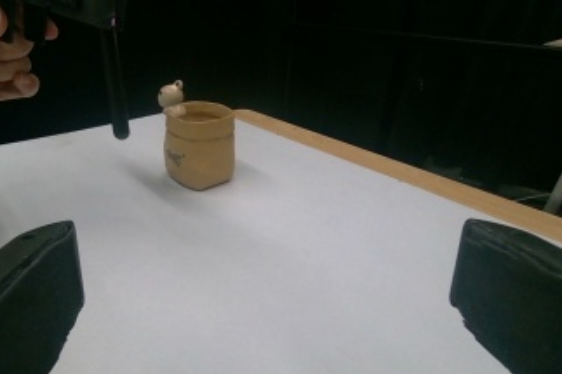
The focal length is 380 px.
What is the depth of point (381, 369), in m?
0.223
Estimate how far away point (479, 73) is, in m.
1.652
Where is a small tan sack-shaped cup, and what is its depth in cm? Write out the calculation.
Pixel: (199, 146)
Edge pixels: (163, 137), (233, 131)
Apparent size = sqrt((233 - 163)**2 + (137 - 131)**2) = 70 px
Physical size ~ 7.5 cm
Depth = focal length * physical size / apparent size = 380 * 7.5 / 70 = 40.7 cm
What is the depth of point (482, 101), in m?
1.696
